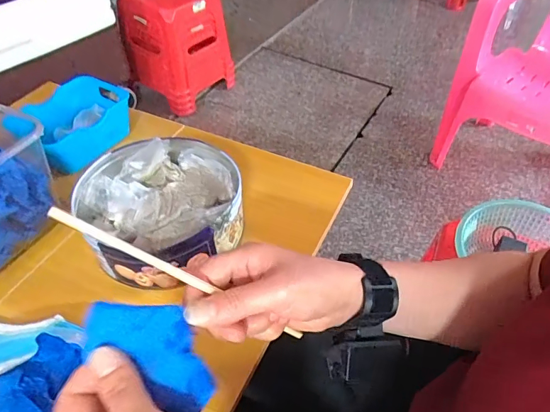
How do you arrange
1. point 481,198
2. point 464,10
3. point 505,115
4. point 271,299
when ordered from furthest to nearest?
point 464,10 > point 481,198 > point 505,115 > point 271,299

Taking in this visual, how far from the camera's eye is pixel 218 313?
288mm

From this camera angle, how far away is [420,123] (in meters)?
1.42

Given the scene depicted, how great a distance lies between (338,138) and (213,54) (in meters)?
0.51

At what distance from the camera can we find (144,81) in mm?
1427

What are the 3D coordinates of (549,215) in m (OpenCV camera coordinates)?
(0.501, 0.018, 0.732)

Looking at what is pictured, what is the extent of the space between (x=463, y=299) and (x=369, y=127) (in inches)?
44.67

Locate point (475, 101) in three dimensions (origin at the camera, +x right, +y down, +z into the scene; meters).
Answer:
(0.528, -0.275, 1.085)

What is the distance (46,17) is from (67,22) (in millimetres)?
54

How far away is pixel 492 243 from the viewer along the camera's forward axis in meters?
0.78

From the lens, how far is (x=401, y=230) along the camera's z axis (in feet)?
3.72

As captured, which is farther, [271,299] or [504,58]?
[504,58]

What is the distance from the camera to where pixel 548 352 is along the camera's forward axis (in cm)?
23.6

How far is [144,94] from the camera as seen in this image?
146.5 cm

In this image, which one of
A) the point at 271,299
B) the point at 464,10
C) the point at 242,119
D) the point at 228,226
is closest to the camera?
the point at 271,299

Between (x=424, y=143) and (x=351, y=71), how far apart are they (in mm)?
448

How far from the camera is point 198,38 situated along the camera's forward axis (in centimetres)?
140.3

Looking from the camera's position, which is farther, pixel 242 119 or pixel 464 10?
pixel 464 10

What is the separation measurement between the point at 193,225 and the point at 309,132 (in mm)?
962

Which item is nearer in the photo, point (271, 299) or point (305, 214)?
point (271, 299)

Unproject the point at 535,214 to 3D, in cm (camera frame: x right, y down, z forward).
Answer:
(47.8, 1.5, 73.8)

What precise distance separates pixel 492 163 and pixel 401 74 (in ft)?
1.81

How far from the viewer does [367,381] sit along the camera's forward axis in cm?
48.8
